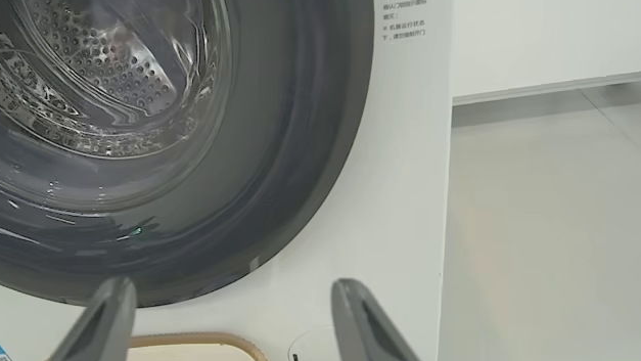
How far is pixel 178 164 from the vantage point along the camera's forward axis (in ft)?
1.393

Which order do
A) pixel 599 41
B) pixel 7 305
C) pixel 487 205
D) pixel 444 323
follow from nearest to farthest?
pixel 7 305, pixel 444 323, pixel 487 205, pixel 599 41

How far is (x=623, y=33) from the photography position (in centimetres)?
105.5

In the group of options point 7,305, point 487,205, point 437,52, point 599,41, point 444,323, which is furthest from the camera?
point 599,41

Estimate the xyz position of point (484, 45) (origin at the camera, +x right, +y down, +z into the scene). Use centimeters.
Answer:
(28.2, -23.3, 104.2)

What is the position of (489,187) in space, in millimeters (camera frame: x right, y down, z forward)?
(281, 18, 949)

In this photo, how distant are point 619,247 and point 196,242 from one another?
627mm

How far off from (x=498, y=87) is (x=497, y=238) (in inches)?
14.50

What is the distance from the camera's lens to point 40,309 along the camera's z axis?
0.480 metres

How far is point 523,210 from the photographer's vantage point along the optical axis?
34.60 inches

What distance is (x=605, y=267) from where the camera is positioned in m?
0.746

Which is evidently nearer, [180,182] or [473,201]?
[180,182]

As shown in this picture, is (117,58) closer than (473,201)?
Yes

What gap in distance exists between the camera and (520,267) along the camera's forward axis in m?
0.763

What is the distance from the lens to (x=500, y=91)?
1.086 meters

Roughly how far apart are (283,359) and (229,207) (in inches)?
8.75

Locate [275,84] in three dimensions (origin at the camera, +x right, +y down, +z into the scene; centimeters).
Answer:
(-3.3, -6.6, 36.8)

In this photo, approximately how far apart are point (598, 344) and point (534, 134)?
0.536 metres

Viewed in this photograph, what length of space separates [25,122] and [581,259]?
0.725 m

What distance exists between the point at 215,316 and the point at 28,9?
0.320 meters

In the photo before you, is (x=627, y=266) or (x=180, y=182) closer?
(x=180, y=182)

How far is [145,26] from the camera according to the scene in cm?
40.8

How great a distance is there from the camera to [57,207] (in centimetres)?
42.8
